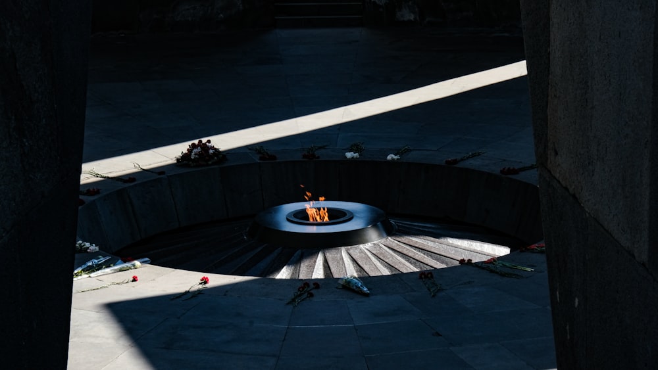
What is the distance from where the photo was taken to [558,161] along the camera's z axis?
13.1 ft

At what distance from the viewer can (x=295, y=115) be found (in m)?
15.6

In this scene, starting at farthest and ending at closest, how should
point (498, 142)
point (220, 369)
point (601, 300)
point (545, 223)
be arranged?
point (498, 142) → point (220, 369) → point (545, 223) → point (601, 300)

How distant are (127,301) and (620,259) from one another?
214 inches

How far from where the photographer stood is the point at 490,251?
1093 centimetres

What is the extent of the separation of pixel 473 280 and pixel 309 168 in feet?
17.5

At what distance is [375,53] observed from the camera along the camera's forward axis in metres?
18.9

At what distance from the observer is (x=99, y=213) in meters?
11.2

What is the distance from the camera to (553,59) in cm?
390

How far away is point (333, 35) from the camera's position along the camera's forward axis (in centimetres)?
2030

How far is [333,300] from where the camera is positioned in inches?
297

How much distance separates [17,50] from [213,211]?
9.93 meters

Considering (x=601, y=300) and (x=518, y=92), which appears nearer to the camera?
(x=601, y=300)

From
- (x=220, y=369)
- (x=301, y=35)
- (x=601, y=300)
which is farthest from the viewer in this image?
(x=301, y=35)

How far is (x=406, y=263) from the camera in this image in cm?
1000

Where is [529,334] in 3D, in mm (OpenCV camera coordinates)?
(1599, 1192, 6527)

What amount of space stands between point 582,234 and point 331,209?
25.8 ft

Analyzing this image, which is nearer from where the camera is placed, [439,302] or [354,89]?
[439,302]

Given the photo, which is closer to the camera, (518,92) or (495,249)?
(495,249)

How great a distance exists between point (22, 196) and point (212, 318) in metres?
4.21

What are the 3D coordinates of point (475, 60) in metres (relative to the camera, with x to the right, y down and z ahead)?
(3.25, -2.77, 18.14)

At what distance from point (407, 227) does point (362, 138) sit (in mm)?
2873

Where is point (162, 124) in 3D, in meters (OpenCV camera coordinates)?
(-3.09, -1.12, 15.12)
